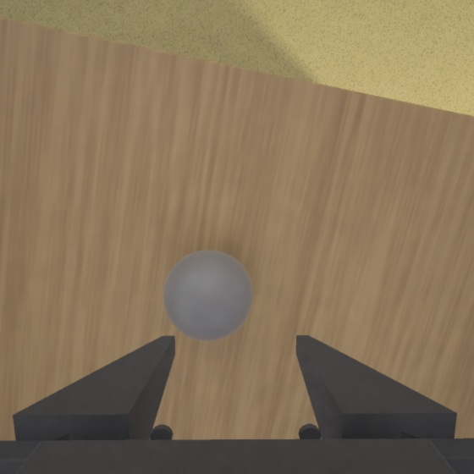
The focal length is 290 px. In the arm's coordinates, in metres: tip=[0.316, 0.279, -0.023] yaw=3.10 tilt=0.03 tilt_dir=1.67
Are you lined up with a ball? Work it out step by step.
Ball: at (207, 295)
Where the gripper would land: (235, 290)
Gap right in the image: about -0.018 m
Gap up in the image: about -0.001 m
Image right, in the arm's axes = (cos(yaw), sin(yaw)) = (cos(3.10), sin(3.10)) = (-0.999, 0.042)
Image up, in the arm's axes = (-sin(yaw), cos(yaw)) = (-0.042, -0.999)
Move = gap right * image right + gap up * image up = -0.018 * (-0.999, 0.042) + (-0.001) * (-0.042, -0.999) = (0.018, 0.000) m
Target = tip + move = (0.316, 0.279) + (0.018, 0.000) = (0.334, 0.279) m
Length of the move = sqrt(0.018^2 + 0.000^2) = 0.018 m
Lined up (within 0.02 m)? 0.018 < 0.02, so yes
